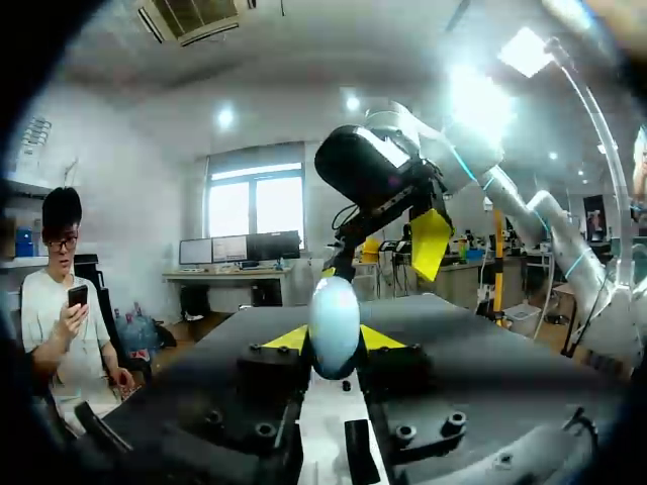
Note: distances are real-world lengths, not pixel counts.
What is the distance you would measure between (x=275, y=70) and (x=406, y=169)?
219.5 centimetres

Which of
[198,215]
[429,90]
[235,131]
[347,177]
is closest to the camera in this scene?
[347,177]

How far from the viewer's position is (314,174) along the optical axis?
2814mm

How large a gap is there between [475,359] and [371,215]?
0.946ft

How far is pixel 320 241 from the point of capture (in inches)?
110.05

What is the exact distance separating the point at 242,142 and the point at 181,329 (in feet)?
8.594

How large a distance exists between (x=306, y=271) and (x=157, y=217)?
82.33 inches

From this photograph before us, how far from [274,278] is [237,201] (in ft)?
4.778

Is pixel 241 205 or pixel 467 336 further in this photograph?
pixel 241 205

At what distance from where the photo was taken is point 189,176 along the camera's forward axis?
257.1 cm

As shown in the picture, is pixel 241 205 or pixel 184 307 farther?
pixel 241 205

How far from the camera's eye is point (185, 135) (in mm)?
2028

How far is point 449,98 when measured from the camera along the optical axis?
1.868 m

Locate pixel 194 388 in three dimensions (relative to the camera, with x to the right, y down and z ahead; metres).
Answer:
(-0.206, 0.211, 0.213)

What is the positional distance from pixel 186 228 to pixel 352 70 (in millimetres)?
2933

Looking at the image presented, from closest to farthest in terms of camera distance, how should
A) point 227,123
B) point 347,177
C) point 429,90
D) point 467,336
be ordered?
1. point 347,177
2. point 467,336
3. point 429,90
4. point 227,123

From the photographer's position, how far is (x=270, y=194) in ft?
9.413

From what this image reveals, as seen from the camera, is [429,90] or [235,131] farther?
[235,131]

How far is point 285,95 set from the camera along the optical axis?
73.31 inches

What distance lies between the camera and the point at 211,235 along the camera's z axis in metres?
2.784

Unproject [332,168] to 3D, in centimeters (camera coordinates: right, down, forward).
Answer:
(-0.1, -7.8, 20.0)

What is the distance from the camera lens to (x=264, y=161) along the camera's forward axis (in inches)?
108.65

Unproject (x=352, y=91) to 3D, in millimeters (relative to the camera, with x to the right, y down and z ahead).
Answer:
(217, -1741, 1906)
